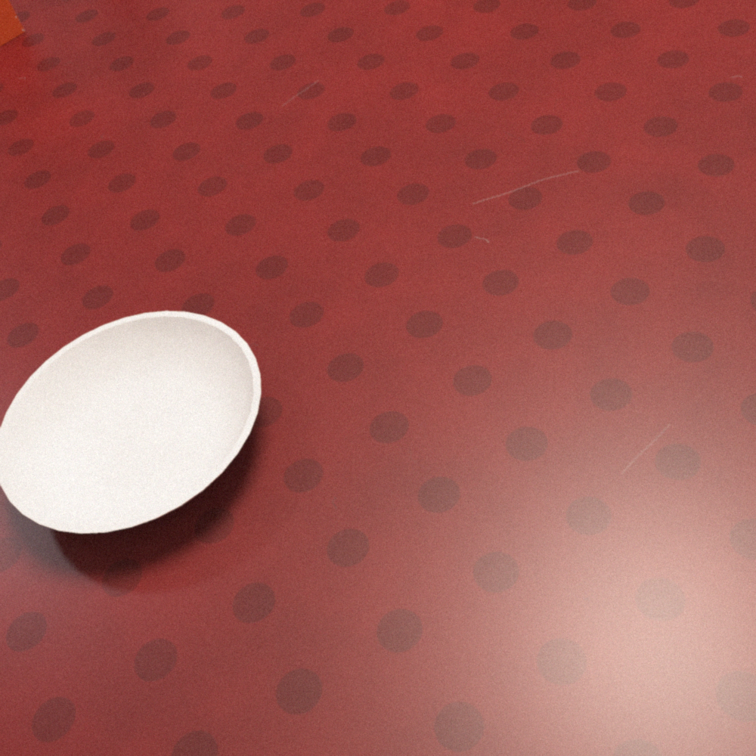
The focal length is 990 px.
**Question:** does the bowl @ 128,422 exceed 0.7 m in distance from the camera
(Y/N)
**Answer:** N

**Question:** does point 194,398 exceed 0.31 m in distance from the camera
(Y/N)
**Answer:** Y

**Question:** does point 458,682 exceed 0.2 m in distance from the camera
(Y/N)
**Answer:** Y

